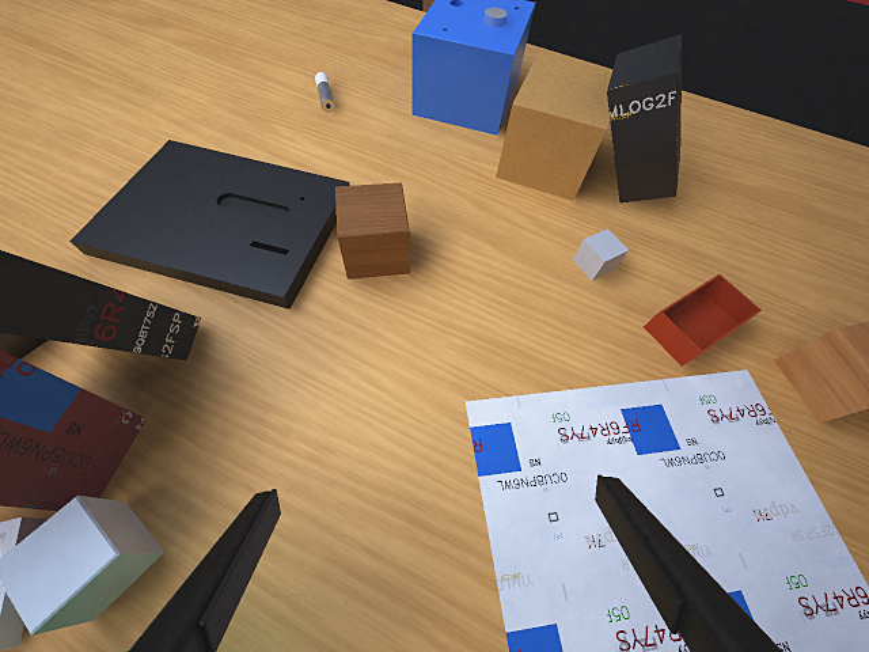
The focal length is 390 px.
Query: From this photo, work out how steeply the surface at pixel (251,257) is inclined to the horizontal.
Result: 0 deg
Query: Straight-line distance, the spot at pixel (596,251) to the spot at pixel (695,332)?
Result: 10 cm
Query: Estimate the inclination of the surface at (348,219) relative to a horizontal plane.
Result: 0 deg
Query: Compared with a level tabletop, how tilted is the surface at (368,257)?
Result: 90 deg
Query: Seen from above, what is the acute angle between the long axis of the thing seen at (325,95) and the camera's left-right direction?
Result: 74 deg
